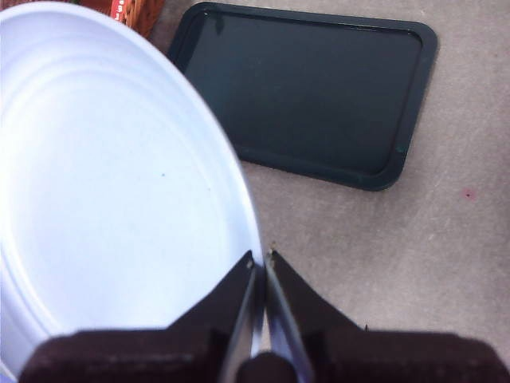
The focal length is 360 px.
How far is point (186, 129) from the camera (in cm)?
14.1
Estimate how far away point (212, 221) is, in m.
0.149
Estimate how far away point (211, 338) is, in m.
0.060
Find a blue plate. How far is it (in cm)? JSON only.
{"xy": [103, 183], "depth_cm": 16.4}
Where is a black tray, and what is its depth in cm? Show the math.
Pixel: (307, 88)
Edges: (168, 53), (418, 112)
Apparent size = √((418 - 168)² + (112 - 53)²) = 257 px
Actual size ≈ 27.0 cm
Distance from the camera = focal length × actual size / apparent size = 360 × 27.0 / 257 = 37.8 cm
